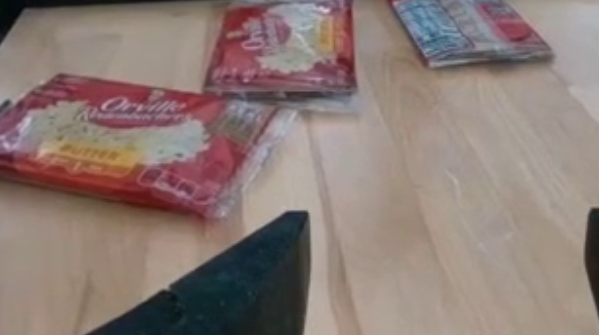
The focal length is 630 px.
### Estimate the distance from the camera to the surface at <201, 76>. (in mm)
460

### please estimate depth for the surface at <86, 316>
(in mm)
290

### Checking: how far is the surface at <201, 76> from the surface at <121, 80>? (in mm)
55

### Let me know the depth of the surface at <580, 166>. (in mm)
355

### Checking: how far is the surface at <155, 156> from my camera right now? (in mm)
359

### Give the depth of the surface at <121, 80> relative to the camera. (in mm)
462

### Would the surface at <547, 88> be more than 240 mm from the camera in this shot? Reply YES or NO.
YES

